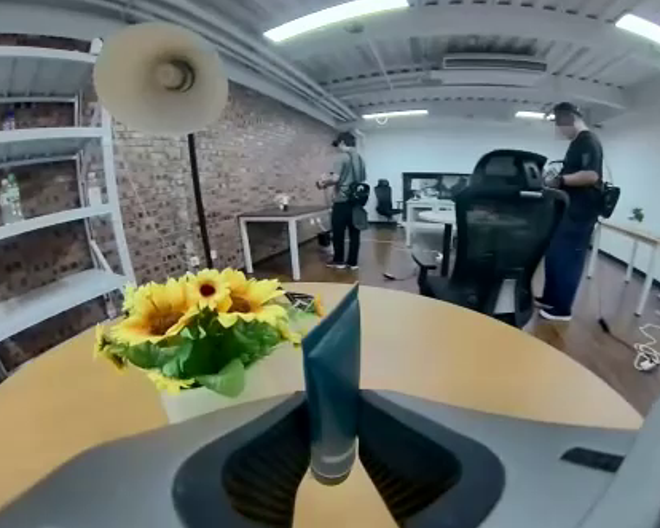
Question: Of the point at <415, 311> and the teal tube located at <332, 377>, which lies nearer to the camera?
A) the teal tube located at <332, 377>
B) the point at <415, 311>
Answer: A

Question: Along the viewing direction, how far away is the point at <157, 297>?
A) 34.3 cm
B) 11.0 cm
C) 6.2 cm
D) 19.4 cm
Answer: D

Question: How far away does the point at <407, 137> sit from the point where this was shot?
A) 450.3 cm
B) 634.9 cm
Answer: A

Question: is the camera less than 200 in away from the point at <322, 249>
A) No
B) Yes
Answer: B

